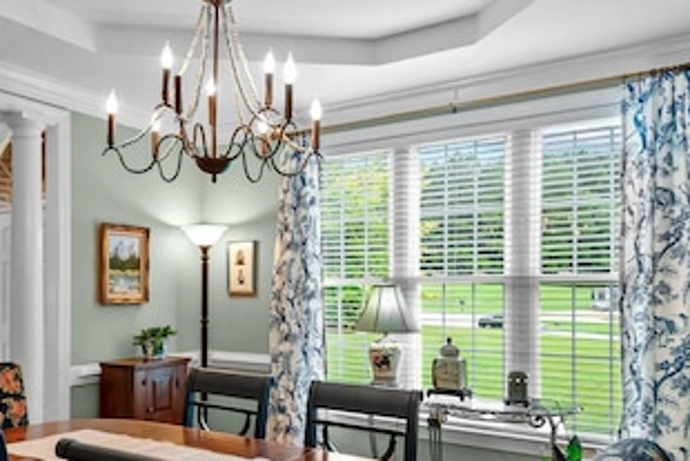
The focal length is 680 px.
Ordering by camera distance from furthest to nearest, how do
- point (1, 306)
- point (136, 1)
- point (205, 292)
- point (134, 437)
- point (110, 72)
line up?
point (1, 306) > point (205, 292) > point (110, 72) > point (136, 1) > point (134, 437)

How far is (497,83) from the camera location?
419cm

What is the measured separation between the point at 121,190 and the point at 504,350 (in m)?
2.68

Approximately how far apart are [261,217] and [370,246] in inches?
34.1

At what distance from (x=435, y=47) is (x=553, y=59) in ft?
2.18

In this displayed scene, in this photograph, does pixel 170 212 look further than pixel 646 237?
Yes

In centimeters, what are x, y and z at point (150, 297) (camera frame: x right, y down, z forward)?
(-143, 49, 480)

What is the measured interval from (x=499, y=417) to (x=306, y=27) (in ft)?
7.48

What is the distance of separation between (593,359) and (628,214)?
2.66 ft

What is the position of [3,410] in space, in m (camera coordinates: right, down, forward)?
(-1.51, 0.80, 2.76)

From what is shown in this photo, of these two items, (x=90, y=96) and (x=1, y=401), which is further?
(x=90, y=96)

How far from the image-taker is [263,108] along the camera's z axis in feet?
6.99

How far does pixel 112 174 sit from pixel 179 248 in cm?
86

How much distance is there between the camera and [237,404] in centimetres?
487

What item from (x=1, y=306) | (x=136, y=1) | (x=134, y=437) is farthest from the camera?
(x=1, y=306)

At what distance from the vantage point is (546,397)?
160 inches

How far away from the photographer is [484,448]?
4.09 meters

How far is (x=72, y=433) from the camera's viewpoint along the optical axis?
2.59 m

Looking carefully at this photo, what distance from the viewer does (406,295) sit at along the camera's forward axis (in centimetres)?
445

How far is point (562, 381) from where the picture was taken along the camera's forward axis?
13.2 ft

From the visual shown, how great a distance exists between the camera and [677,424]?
3.53 m

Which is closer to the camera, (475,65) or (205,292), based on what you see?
(475,65)

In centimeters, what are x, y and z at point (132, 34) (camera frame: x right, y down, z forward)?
(-113, -103, 356)
